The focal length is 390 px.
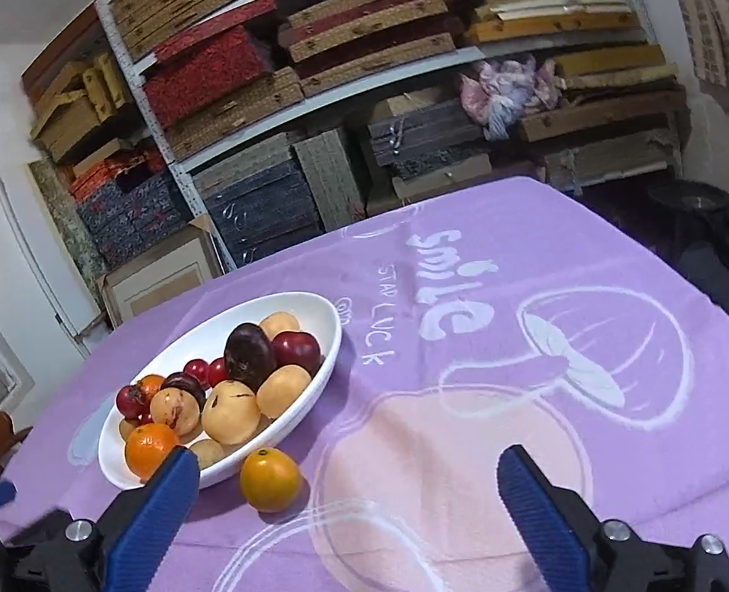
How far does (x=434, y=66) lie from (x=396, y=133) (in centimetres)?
27.8

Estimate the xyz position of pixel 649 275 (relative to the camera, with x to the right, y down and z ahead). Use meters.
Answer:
(0.252, -0.027, 0.275)

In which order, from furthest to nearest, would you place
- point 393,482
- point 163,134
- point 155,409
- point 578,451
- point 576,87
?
point 163,134, point 576,87, point 155,409, point 393,482, point 578,451

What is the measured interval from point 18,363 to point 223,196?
1050 millimetres

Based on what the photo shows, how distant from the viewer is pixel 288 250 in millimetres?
707

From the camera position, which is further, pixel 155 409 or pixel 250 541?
pixel 155 409

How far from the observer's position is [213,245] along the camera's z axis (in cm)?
135.0

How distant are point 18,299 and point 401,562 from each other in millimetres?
1665

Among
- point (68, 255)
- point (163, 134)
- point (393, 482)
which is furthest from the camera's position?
point (68, 255)

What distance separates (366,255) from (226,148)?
1016 millimetres

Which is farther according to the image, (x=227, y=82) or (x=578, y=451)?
(x=227, y=82)

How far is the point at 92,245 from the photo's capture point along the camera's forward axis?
1.50 meters

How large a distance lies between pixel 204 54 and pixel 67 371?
1323 millimetres

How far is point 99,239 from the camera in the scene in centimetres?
149.4

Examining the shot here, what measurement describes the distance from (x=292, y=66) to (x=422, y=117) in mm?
480

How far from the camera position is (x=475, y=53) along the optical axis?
108.2cm

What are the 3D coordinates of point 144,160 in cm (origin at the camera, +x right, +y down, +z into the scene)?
(-103.2, -68.3, 156.2)

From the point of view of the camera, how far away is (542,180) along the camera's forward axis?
1194 millimetres

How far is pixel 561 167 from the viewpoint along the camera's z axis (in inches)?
44.48

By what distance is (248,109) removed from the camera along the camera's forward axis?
3.892 ft

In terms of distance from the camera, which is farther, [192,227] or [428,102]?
[192,227]

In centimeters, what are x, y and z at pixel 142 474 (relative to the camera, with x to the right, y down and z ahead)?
(-16.8, 13.1, 23.4)

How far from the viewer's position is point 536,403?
0.21 m
